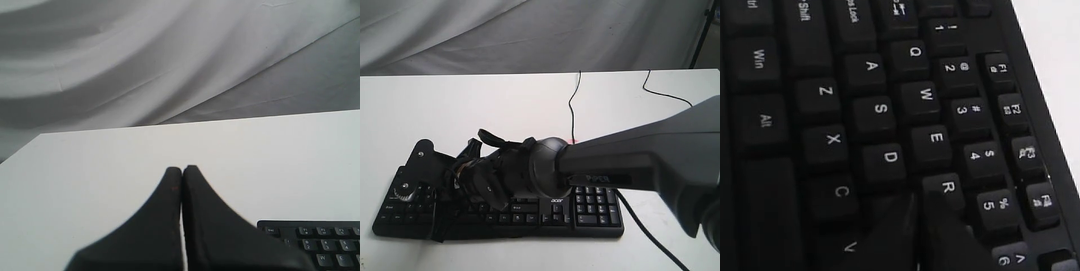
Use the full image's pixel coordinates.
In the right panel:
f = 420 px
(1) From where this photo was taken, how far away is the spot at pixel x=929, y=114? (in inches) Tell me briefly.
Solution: Measured from the camera, the spot at pixel x=929, y=114 is 6.4 in away.
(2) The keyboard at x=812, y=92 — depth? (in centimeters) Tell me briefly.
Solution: In this image, the depth of the keyboard at x=812, y=92 is roughly 15.5 cm.
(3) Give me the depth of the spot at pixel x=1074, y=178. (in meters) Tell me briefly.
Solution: The distance from the camera to the spot at pixel x=1074, y=178 is 0.196 m.
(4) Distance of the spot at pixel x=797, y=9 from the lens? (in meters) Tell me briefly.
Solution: The spot at pixel x=797, y=9 sits 0.166 m from the camera.
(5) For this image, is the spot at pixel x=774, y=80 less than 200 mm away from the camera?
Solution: yes
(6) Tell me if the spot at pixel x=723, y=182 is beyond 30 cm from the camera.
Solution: no
